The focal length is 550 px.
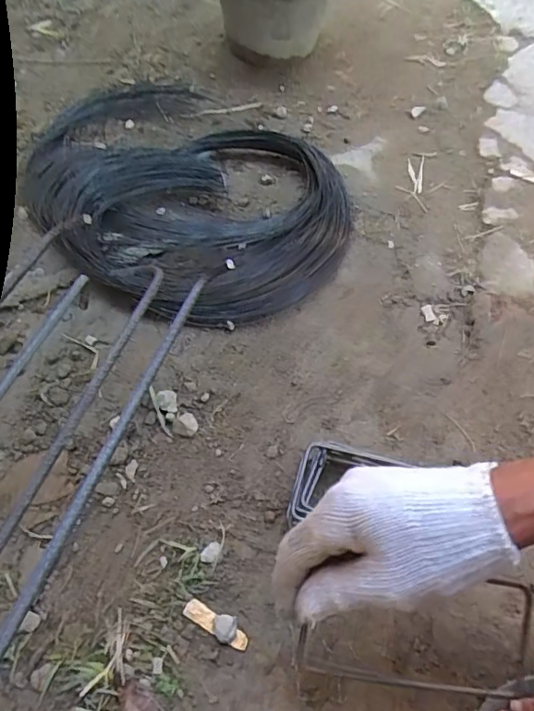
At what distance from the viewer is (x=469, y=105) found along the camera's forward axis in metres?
0.88

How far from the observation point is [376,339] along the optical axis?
2.022 feet

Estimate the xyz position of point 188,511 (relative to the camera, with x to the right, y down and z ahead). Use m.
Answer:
(-0.072, 0.144, 0.505)

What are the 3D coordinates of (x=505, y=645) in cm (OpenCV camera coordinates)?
(19.1, 23.2, 43.6)

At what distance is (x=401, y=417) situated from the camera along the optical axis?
1.834 ft

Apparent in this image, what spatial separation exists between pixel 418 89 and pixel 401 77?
5.2 centimetres

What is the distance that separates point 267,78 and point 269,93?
0.04 metres

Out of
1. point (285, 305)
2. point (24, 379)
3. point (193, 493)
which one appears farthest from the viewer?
point (285, 305)

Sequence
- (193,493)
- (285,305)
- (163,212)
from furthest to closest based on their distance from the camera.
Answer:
(163,212) > (285,305) > (193,493)

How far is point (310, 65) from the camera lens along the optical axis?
936 mm

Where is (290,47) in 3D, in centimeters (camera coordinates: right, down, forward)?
(4.0, -51.7, 91.5)

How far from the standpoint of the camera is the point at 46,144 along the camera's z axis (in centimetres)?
77.5

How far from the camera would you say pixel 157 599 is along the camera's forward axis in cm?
46.3

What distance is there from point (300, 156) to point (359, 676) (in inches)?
25.17

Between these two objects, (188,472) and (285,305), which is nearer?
(188,472)

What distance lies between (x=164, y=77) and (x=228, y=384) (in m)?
0.58

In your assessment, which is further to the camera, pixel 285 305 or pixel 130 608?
pixel 285 305

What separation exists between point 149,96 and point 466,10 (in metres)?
0.62

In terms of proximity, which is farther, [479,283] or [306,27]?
[306,27]

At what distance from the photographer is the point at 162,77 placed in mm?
881

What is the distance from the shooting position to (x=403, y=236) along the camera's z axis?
70.4cm

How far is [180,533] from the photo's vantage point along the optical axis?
1.617 feet

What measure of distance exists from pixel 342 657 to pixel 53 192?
0.65 m
